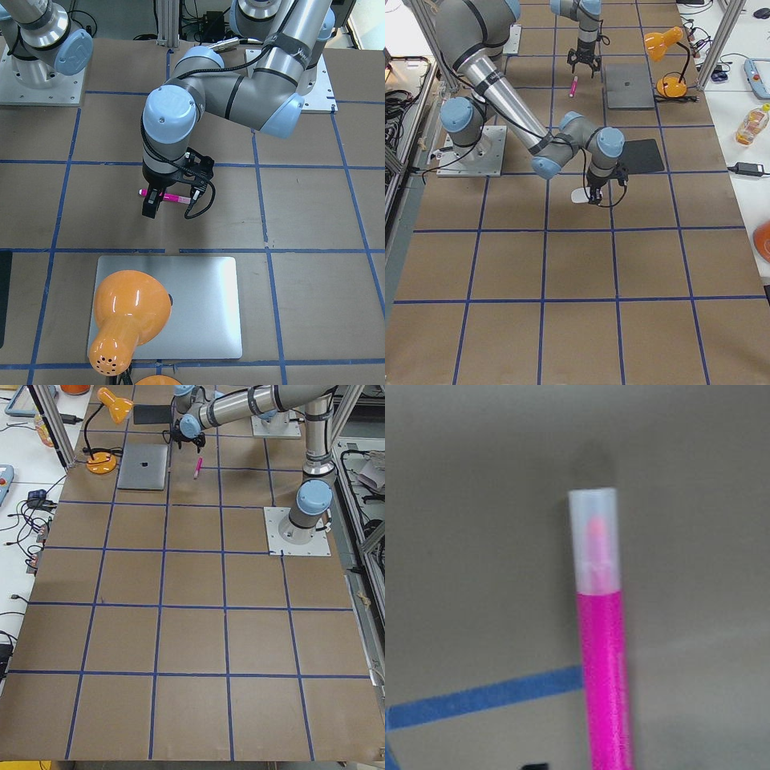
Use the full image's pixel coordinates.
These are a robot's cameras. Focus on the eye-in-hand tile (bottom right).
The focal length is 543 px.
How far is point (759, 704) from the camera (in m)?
0.228
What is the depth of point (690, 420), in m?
0.201
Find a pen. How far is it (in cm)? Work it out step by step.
Pixel: (602, 689)
Endpoints: (581, 664), (625, 661)
Apparent size = √((625 - 581)² + (664 - 661)²) = 44 px
Physical size ≈ 1.8 cm
Distance = focal length × physical size / apparent size = 543 × 1.8 / 44 = 22.2 cm
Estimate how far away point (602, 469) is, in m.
0.208
